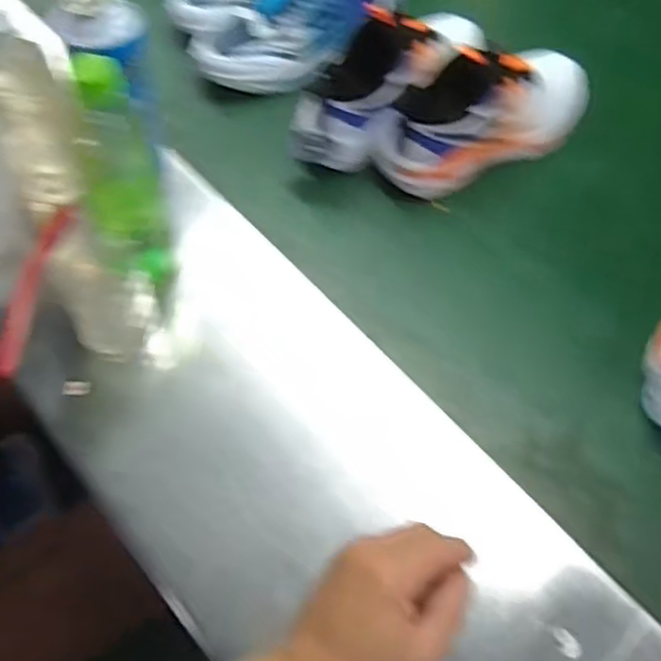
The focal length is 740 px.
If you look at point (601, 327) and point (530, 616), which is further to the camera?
point (601, 327)

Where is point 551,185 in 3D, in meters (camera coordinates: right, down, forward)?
(0.233, -0.153, 0.767)

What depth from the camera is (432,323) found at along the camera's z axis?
69.0 centimetres

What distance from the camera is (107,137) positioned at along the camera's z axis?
20.90 inches

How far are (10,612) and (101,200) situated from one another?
511 millimetres

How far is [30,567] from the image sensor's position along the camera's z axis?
2.744ft

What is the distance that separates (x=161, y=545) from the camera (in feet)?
1.726

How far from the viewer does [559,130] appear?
77.2 centimetres

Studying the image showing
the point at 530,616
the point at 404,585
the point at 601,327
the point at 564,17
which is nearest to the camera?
the point at 404,585

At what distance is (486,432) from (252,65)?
46.0cm

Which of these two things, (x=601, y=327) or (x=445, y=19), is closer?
(x=601, y=327)

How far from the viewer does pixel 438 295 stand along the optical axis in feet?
2.324

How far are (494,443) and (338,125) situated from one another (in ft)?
1.109

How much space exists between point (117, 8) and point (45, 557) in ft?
1.932

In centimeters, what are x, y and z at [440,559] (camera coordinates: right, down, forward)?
(7.0, 14.4, 48.8)

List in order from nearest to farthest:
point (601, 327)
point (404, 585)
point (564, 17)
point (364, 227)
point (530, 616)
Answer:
point (404, 585) → point (530, 616) → point (601, 327) → point (364, 227) → point (564, 17)

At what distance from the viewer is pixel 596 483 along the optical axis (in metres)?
0.594

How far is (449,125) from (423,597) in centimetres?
42.4

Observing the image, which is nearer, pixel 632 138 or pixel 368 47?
pixel 368 47

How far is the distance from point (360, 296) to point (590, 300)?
0.705ft

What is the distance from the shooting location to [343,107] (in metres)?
0.700

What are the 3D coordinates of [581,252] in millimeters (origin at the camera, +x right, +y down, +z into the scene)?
(246, -78, 720)

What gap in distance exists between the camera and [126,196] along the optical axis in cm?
58.6
